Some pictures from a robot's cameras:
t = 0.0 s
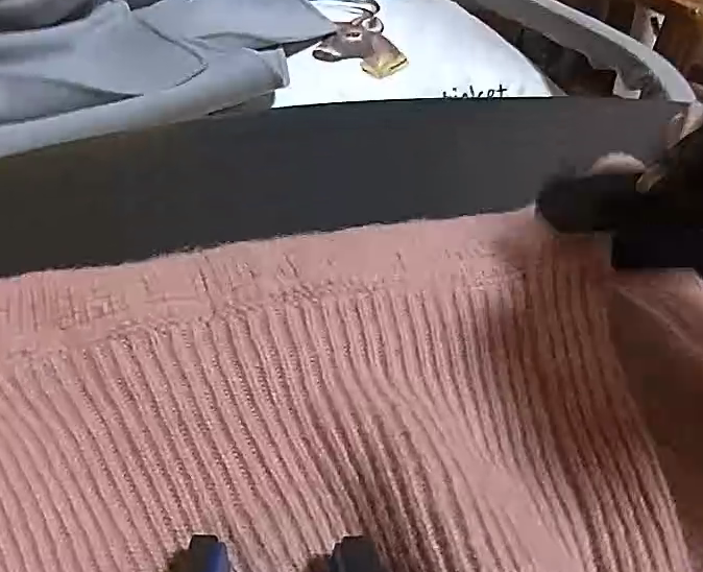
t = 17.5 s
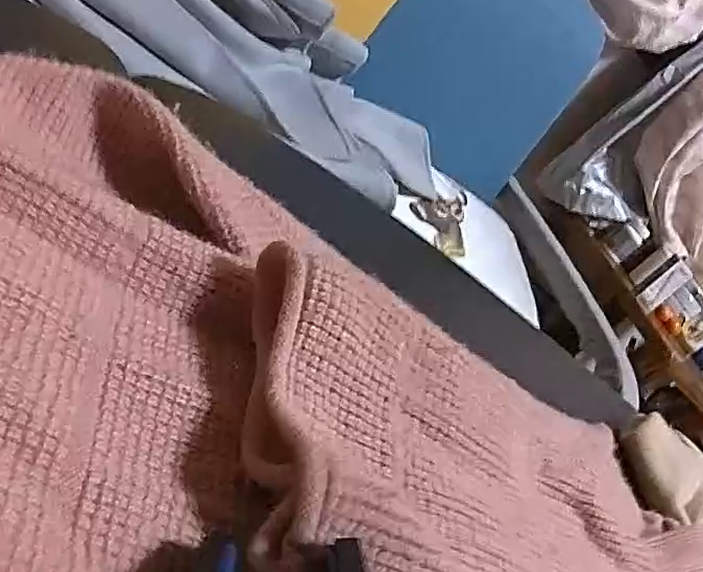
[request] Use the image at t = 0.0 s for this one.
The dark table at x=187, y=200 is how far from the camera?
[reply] 24.5 cm
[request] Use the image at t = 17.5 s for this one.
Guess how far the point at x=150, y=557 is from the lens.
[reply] 11.1 cm
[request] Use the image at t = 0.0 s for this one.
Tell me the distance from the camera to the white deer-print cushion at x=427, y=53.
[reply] 68.1 cm
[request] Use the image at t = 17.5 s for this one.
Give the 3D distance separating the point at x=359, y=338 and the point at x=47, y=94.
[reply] 12.2 cm
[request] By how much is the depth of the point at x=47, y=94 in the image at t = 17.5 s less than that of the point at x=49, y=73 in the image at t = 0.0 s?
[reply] 31.8 cm
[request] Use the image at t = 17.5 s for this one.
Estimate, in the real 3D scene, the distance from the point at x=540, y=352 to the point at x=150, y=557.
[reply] 40.7 cm
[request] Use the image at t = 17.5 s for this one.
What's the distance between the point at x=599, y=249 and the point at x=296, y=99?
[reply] 88.8 cm
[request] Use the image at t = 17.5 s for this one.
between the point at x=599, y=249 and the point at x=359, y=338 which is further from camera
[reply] the point at x=599, y=249
